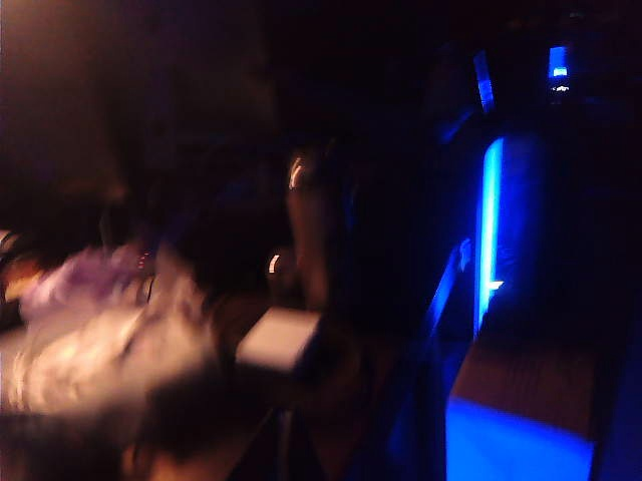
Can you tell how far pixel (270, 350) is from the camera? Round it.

52 cm

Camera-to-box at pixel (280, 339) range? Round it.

53 cm

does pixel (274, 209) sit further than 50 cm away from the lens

yes

